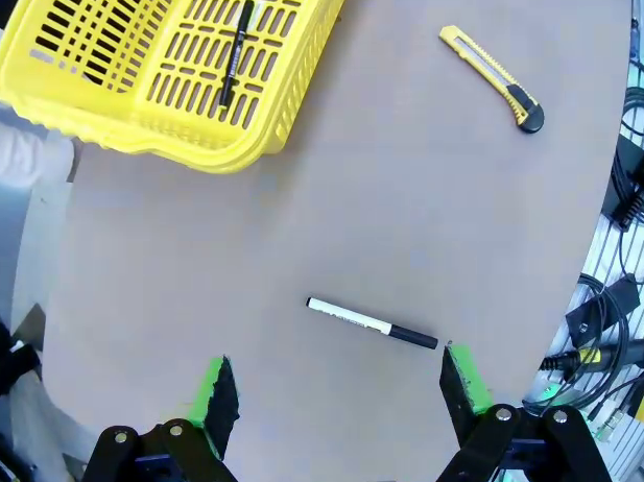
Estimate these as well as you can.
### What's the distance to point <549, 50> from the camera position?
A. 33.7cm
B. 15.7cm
A

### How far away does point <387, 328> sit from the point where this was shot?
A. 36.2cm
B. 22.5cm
A

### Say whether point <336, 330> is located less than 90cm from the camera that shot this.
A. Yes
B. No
A

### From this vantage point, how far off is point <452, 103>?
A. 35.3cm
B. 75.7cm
A

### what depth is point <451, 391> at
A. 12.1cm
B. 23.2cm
A

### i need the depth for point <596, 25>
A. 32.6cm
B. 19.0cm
A

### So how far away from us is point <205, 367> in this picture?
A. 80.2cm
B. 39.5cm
B

